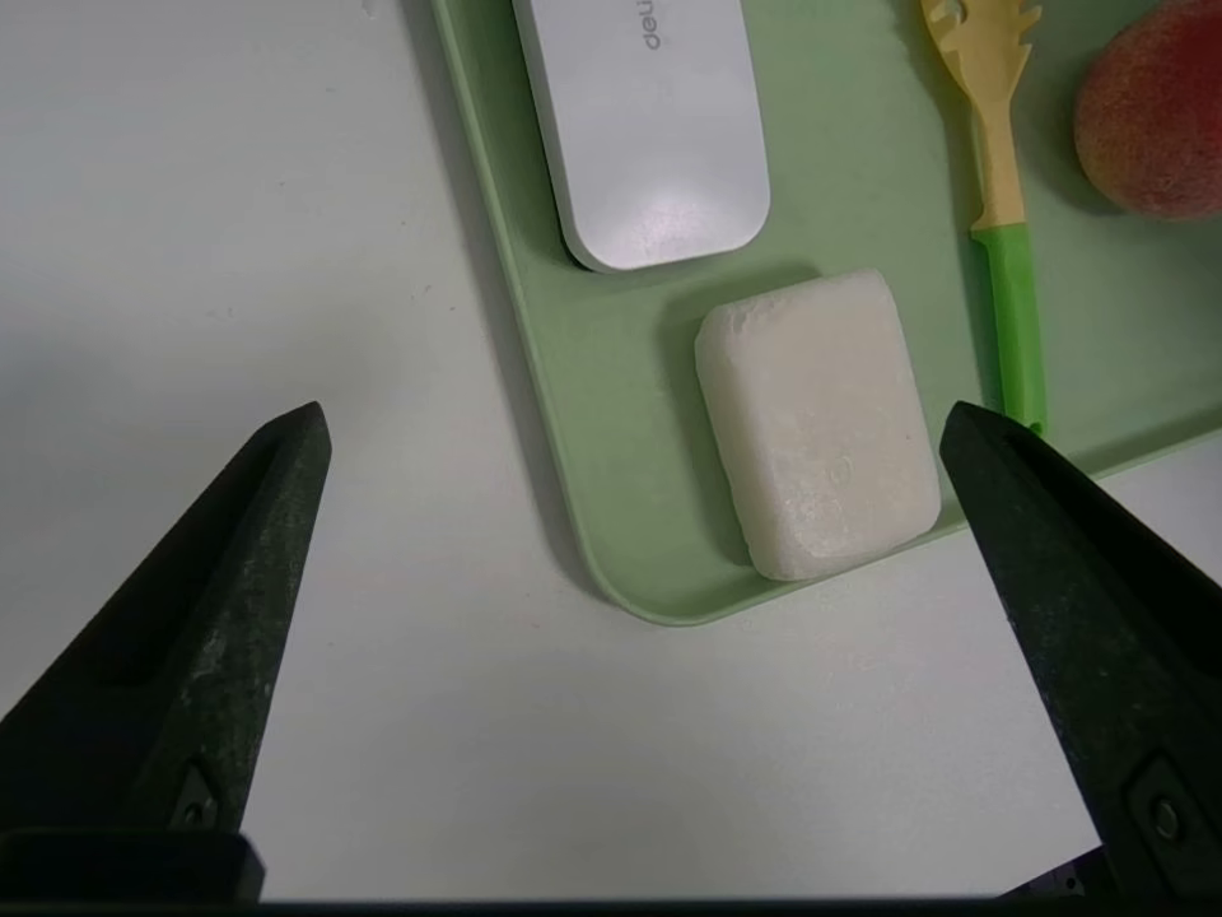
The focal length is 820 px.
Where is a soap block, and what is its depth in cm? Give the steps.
Location: (800, 348)
Edge pixels: (783, 289), (857, 565)
Size in the image = √((857 - 783)² + (565 - 289)²) = 286 px
Real size ≈ 8.5 cm
Distance = focal length · real size / size in the image = 820 · 8.5 / 286 = 24.4 cm
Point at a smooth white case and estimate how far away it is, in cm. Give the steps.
Location: (640, 61)
Edge pixels: (544, 140), (757, 101)
Size in the image = √((757 - 544)² + (140 - 101)²) = 217 px
Real size ≈ 6.2 cm
Distance = focal length · real size / size in the image = 820 · 6.2 / 217 = 23.4 cm
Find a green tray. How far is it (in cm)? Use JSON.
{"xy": [1212, 320], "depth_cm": 31.4}
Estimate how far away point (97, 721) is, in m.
0.070
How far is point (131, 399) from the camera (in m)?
0.223
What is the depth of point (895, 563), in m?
0.283
